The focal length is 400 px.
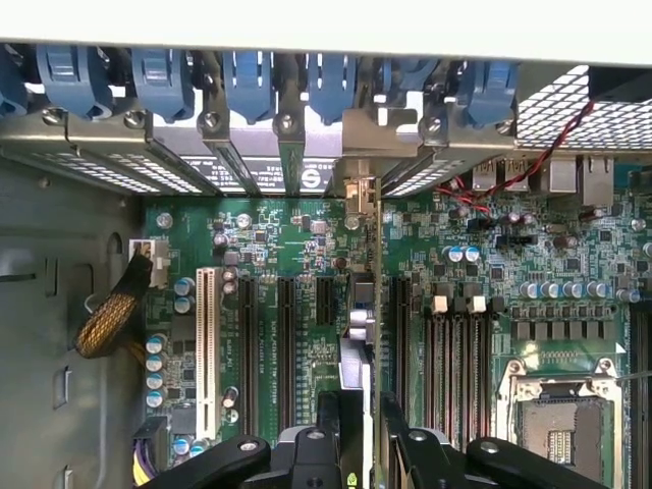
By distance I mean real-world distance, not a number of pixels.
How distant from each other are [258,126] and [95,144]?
0.04m

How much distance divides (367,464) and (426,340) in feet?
0.37

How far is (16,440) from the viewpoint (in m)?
0.13

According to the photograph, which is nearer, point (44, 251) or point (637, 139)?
point (44, 251)

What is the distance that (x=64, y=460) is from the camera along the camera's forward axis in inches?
5.99

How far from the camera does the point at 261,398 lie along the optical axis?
0.22 m

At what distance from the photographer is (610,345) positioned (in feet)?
0.76

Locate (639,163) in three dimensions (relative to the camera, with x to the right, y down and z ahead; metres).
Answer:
(0.174, -0.047, 0.219)

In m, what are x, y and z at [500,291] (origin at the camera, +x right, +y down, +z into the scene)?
(0.100, 0.024, 0.228)

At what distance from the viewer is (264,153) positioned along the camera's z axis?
12.7cm

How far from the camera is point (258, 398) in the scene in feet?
0.71

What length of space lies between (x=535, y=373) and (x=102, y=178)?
0.795ft

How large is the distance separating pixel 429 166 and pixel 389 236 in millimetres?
92

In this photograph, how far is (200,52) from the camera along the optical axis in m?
0.10

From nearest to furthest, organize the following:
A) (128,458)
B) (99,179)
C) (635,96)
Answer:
1. (635,96)
2. (99,179)
3. (128,458)

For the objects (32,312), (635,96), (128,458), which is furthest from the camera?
(128,458)

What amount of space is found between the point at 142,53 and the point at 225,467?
9.2 cm

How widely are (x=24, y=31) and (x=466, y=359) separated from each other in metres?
0.22

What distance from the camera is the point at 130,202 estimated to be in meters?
0.21

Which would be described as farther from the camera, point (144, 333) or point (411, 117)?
point (144, 333)

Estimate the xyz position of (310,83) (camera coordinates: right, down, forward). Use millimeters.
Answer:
(-4, -40, 96)

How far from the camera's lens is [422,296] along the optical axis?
22.5 centimetres

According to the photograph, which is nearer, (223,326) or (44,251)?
(44,251)
